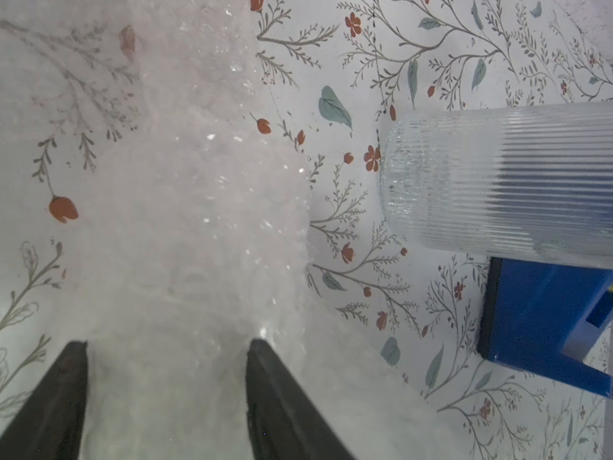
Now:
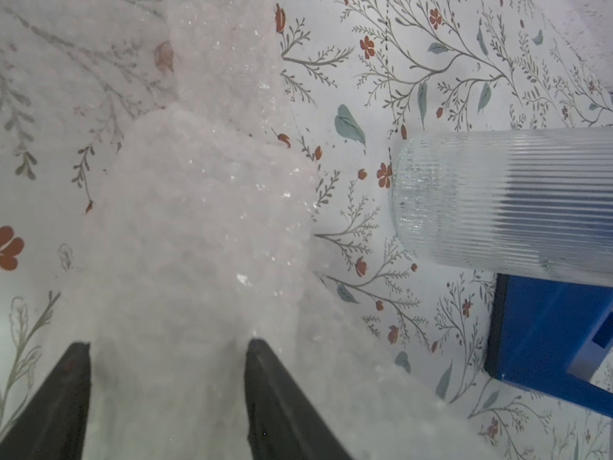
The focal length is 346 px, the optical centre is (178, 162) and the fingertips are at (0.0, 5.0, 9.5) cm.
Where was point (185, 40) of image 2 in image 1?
[148, 21]
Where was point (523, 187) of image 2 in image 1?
[517, 167]
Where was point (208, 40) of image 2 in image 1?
[173, 21]
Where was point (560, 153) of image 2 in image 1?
[556, 130]
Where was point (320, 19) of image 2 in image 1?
out of view
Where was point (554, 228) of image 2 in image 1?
[549, 210]
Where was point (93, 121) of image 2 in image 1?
[53, 111]
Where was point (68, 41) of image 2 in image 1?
[21, 27]
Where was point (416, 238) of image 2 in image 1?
[406, 223]
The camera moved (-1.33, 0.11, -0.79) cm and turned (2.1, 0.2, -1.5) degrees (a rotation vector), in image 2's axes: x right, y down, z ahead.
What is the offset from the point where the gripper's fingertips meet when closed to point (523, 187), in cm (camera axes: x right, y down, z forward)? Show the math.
Match in image 1: (517, 167)
Lens distortion: small
Corrected for the turn = (517, 167) rotated by (-2.1, -0.2, 1.5) degrees = (515, 189)
Disparity in x = 515 - 523 = -8 px, too small to triangulate
Depth by eye ≈ 18.5 cm
Right of the camera ≈ 18.6 cm
Down from the camera ≈ 1.2 cm
From the fingertips = (right, down, depth) - fingertips = (18.6, 1.2, 18.5) - (0.0, 5.0, 9.5) = (18.6, -3.8, 9.0) cm
Between the fingers? no
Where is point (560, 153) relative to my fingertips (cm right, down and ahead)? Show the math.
Match in image 1: (556, 130)
Lens distortion: small
Corrected for the turn = (556, 130) rotated by (-2.1, -0.2, 1.5) degrees = (553, 153)
Disparity in x = 553 - 560 = -7 px, too small to triangulate
Depth by eye ≈ 17.8 cm
Right of the camera ≈ 19.8 cm
Down from the camera ≈ -0.5 cm
From the fingertips = (right, down, depth) - fingertips = (19.8, -0.5, 17.8) - (0.0, 5.0, 9.5) = (19.8, -5.5, 8.3) cm
Between the fingers? no
